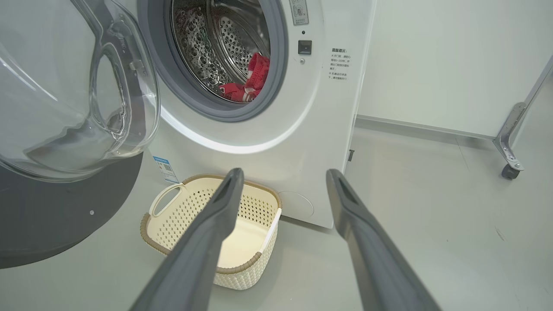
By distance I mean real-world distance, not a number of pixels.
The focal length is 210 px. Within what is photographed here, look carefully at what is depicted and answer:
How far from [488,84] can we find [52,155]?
42.41 inches

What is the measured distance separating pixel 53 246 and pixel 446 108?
1.084m

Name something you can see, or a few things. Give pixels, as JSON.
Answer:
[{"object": "drum", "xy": [203, 47]}]

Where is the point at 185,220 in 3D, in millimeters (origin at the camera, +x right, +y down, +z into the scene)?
(-226, 169, 542)

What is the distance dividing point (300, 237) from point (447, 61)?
747 mm

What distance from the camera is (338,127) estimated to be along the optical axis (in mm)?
364

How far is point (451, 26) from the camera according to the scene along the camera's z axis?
634mm

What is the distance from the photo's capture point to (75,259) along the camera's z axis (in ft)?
1.661

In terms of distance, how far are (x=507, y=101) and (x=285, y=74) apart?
83.5 cm

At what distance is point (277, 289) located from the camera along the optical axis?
445 millimetres

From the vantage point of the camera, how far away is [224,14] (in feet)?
2.129

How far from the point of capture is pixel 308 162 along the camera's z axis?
1.416ft

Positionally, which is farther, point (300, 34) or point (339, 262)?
point (339, 262)

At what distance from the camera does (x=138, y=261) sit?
0.503 meters

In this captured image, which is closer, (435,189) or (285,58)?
(285,58)

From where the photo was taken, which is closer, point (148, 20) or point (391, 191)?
point (148, 20)

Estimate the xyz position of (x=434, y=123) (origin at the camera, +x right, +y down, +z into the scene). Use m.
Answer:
(0.632, -0.120, 0.832)

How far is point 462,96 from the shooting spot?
73.4 cm
